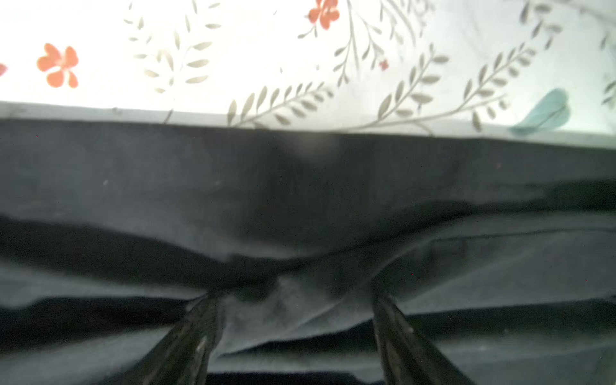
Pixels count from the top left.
Query: please estimate depth for the point at column 47, row 52
Roughly is fine.
Result: About 84 mm
Query: please estimate depth for the point at column 204, row 185
Roughly is fine.
Result: About 96 mm
Query: please estimate depth for the point at column 121, row 233
Roughly is fine.
Result: About 96 mm
Query: please estimate depth for the point at column 223, row 188
Roughly is fine.
Result: About 97 mm
Query: please estimate depth for the point at column 196, row 241
Roughly is fine.
Result: About 99 mm
Query: please estimate depth for the point at column 136, row 202
Roughly is fine.
Result: About 94 mm
Query: I'd like to know the distance between the point at column 204, row 185 and the point at column 47, row 52. Roughly is fine.
Result: About 76 mm
